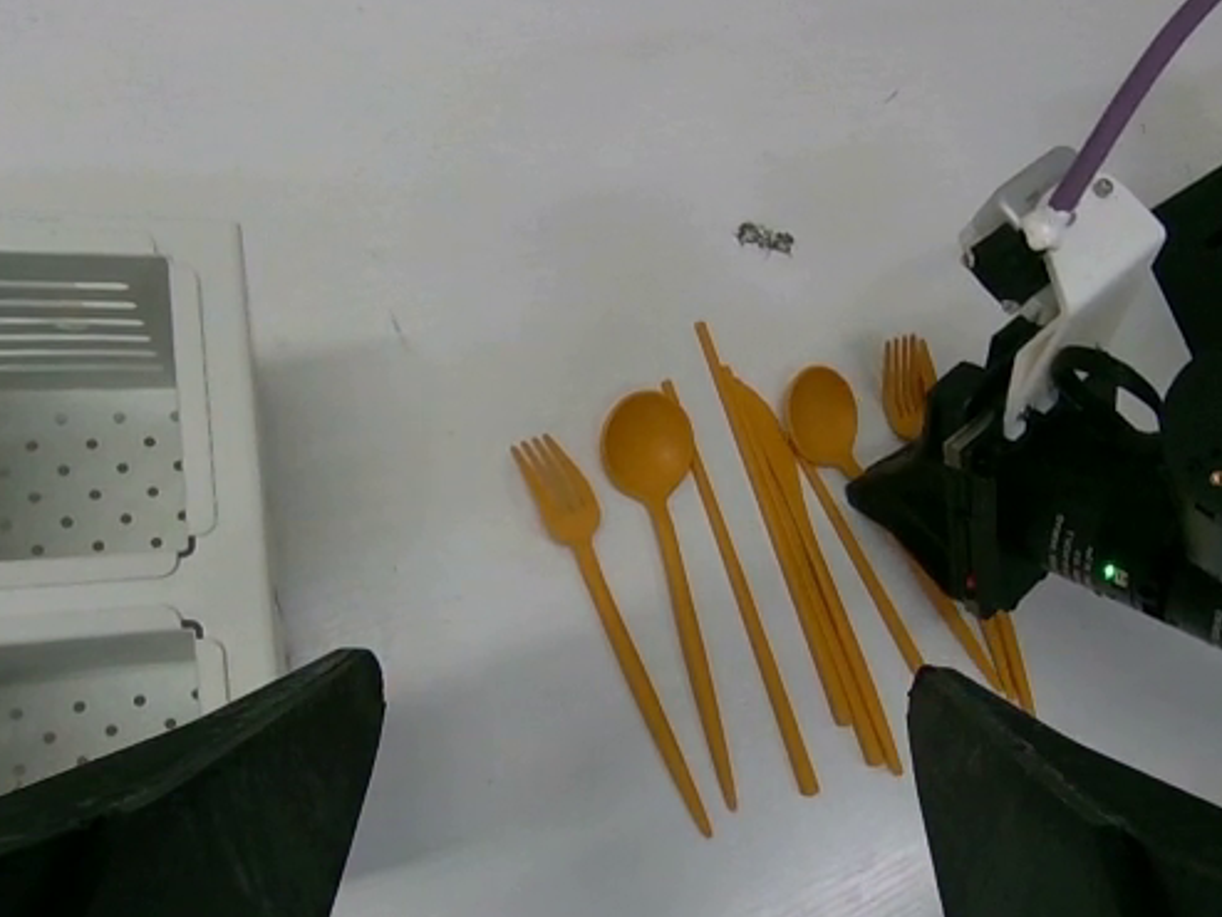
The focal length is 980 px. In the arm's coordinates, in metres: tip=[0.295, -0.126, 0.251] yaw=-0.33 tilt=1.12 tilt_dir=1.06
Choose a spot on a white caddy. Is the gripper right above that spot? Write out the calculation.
White caddy: pixel (60, 462)
Going straight down, the gripper lands at: (447, 731)
Offset right in the image ~ -0.133 m
Offset up in the image ~ 0.083 m
Image right, in the arm's axes = (cos(yaw), sin(yaw)) = (cos(-0.33), sin(-0.33)) = (0.946, -0.324)
Image up, in the arm's axes = (-sin(yaw), cos(yaw)) = (0.324, 0.946)
Move = offset right * image right + offset up * image up = -0.133 * (0.946, -0.324) + 0.083 * (0.324, 0.946) = (-0.099, 0.122) m
New position = tip + move = (0.295, -0.126) + (-0.099, 0.122) = (0.196, -0.004) m
Distance to move = sqrt((-0.099)**2 + 0.122**2) = 0.157 m
Lined up (within 0.02 m)? 0.157 >= 0.02, so no
